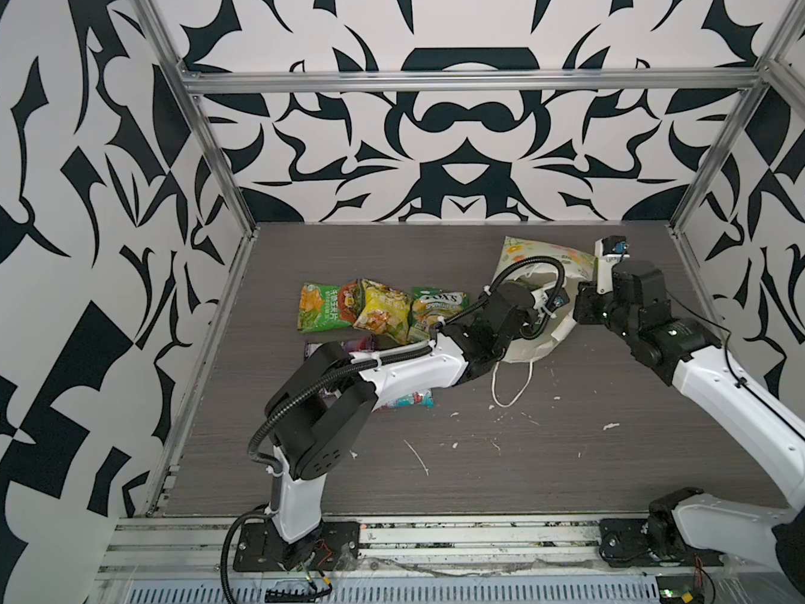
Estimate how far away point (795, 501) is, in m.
0.440
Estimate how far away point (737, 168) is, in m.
1.043
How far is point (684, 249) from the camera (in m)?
1.249
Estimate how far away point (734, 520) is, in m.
0.550
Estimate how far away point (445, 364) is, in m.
0.606
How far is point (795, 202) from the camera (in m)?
0.876
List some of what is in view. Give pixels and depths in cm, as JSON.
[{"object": "green red snack bag", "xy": [323, 307], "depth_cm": 102.1}, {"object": "teal mint candy bag", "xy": [426, 399], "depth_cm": 90.2}, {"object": "yellow chips snack bag", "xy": [385, 310], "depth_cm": 97.9}, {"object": "aluminium front rail", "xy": [741, 547], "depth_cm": 53.7}]
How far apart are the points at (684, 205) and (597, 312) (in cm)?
67.5
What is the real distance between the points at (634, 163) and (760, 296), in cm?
41.9
